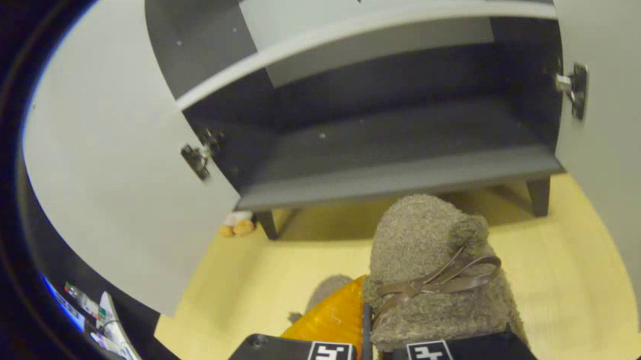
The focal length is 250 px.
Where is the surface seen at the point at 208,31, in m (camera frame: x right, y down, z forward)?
(-0.228, -0.298, 0.323)

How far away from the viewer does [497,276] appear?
3.17 inches

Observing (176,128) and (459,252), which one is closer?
(459,252)

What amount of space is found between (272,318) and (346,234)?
0.207m

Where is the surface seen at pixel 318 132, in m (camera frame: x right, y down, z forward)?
(-0.006, -0.111, 0.493)

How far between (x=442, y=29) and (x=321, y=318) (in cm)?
58.1

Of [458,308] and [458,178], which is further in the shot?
[458,178]

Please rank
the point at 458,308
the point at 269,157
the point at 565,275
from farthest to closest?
1. the point at 269,157
2. the point at 565,275
3. the point at 458,308

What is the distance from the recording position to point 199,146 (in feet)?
1.077

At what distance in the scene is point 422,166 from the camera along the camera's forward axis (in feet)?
0.914

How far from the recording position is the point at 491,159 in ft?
0.771

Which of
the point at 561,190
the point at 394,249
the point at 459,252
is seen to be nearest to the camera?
the point at 459,252

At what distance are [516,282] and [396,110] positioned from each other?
0.414m

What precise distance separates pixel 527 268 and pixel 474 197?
6.86 inches

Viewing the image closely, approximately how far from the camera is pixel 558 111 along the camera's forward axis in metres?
0.156

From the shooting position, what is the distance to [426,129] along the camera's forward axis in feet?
1.151

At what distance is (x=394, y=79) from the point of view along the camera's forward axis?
0.475 meters

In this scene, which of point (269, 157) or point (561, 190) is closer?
point (561, 190)

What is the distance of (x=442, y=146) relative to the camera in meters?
0.297

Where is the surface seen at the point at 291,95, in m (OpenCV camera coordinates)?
(-0.080, -0.234, 0.562)

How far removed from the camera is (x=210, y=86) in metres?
0.257

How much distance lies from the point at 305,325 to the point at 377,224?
0.312 meters

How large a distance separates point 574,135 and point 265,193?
1.379 ft
